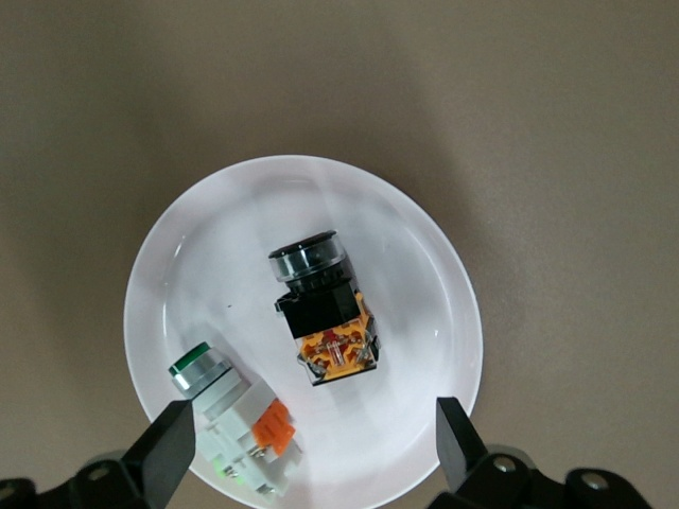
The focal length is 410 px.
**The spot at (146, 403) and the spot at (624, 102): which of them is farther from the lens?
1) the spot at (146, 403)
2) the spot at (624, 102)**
1

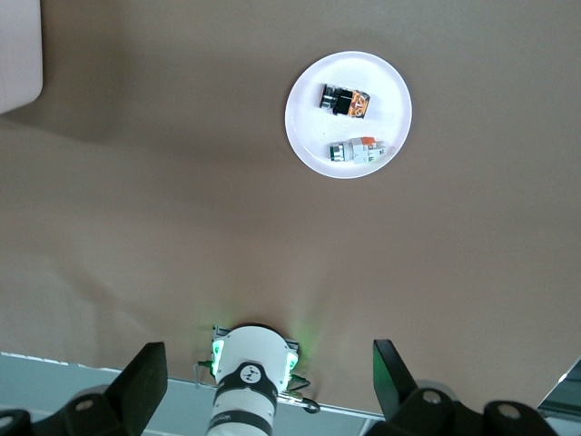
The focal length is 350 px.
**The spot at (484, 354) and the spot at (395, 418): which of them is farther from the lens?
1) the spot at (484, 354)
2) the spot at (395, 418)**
1

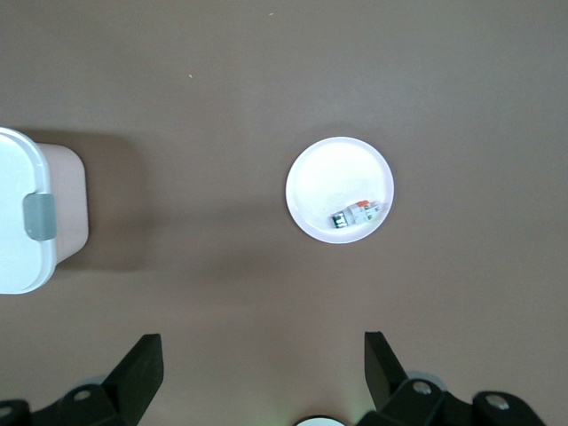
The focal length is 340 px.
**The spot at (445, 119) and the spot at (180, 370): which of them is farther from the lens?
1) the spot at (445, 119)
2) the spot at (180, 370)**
2

